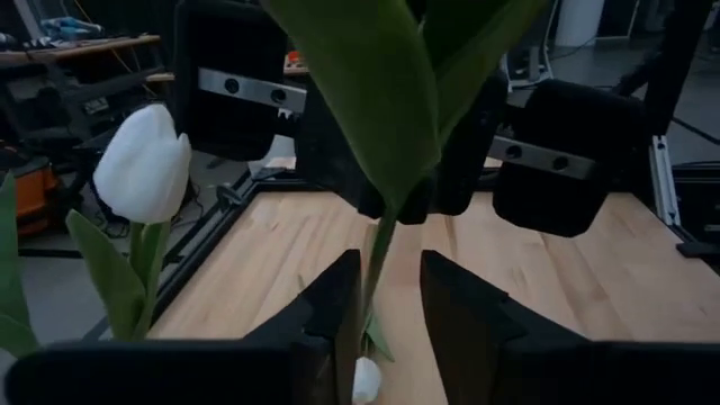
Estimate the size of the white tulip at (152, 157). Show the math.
Actual size ≈ 4.3 cm
Edge pixels: (123, 216), (171, 120)
Size in the image = √((171 − 123)² + (216 − 120)²) = 107 px
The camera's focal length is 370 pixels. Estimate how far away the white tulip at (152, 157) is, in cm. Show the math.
Depth = focal length × actual size ÷ size in the image = 370 × 4.3 ÷ 107 = 14.9 cm
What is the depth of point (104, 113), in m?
3.234
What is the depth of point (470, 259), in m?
0.536
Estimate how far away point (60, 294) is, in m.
1.816
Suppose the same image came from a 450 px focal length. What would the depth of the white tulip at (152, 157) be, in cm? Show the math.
Depth = focal length × actual size ÷ size in the image = 450 × 4.3 ÷ 107 = 18.1 cm
